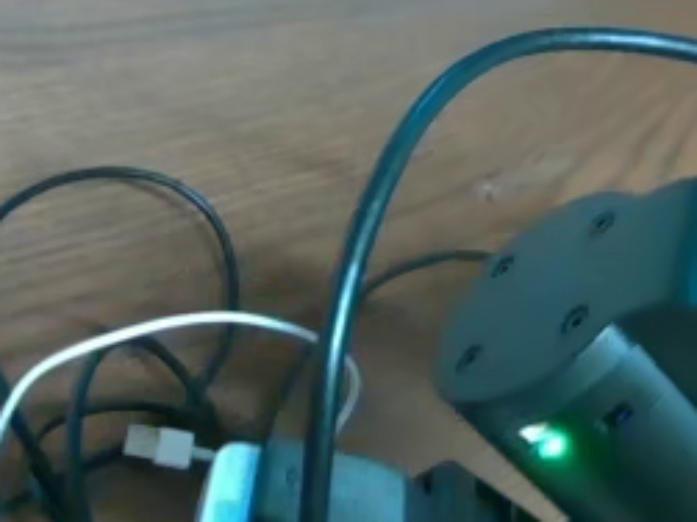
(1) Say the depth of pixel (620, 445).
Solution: About 16.2 centimetres.
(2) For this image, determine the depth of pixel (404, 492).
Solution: The depth is 23.5 centimetres.
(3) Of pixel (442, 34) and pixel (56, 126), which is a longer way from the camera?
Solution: pixel (442, 34)
